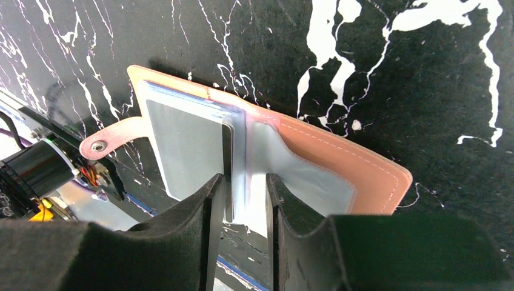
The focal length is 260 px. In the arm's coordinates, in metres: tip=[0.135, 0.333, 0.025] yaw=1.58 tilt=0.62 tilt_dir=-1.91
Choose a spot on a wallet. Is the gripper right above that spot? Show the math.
Wallet: pixel (214, 134)
Spot straight below the gripper: (249, 173)
Error right in the image ≈ -0.017 m
Error up in the image ≈ 0.025 m
Image right, in the arm's axes = (cos(yaw), sin(yaw)) = (cos(1.58), sin(1.58)) = (-0.009, 1.000)
Image up, in the arm's axes = (-sin(yaw), cos(yaw)) = (-1.000, -0.009)
Move = error right × image right + error up × image up = -0.017 × (-0.009, 1.000) + 0.025 × (-1.000, -0.009) = (-0.025, -0.017) m
New position = tip + move = (0.135, 0.333) + (-0.025, -0.017) = (0.110, 0.316) m
Distance to move = √((-0.025)² + (-0.017)²) = 0.030 m
Lined up (within 0.02 m)? 0.030 ≥ 0.02, so no
